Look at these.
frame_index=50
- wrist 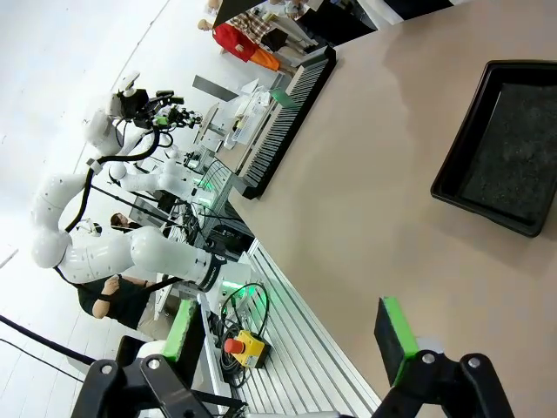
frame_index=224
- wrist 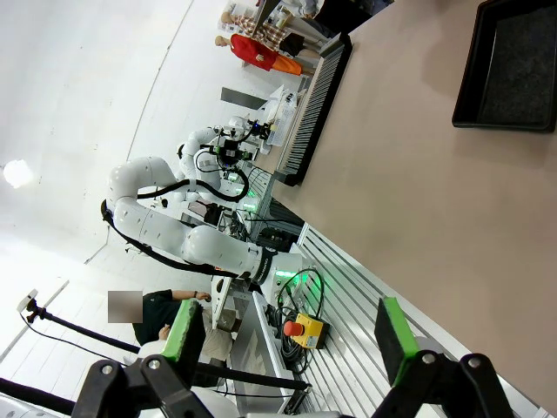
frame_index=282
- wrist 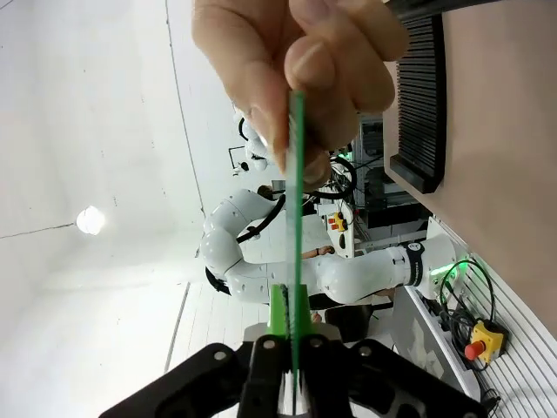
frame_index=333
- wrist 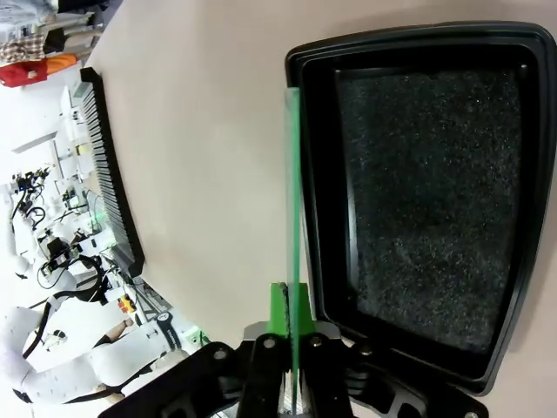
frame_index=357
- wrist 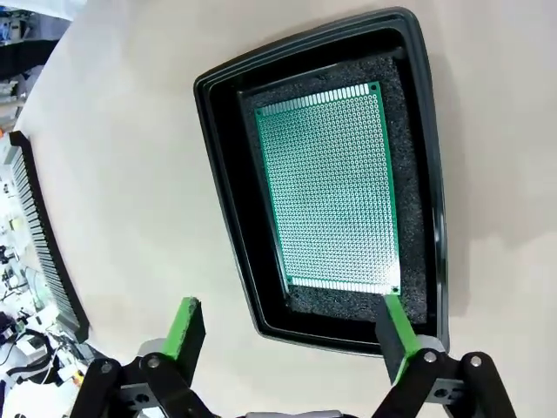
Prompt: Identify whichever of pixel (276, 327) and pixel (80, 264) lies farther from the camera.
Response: pixel (80, 264)

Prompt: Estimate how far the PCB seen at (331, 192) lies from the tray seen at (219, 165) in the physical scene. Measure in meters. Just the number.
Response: 0.072

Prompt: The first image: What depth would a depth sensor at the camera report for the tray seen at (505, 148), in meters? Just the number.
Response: 0.258

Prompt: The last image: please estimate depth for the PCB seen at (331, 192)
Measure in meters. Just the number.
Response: 0.185

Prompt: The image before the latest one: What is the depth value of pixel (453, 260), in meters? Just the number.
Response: 0.152

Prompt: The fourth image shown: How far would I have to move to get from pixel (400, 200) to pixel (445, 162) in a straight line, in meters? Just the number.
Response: 0.035

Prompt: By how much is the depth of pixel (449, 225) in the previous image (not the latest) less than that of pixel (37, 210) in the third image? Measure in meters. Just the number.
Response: 4.285

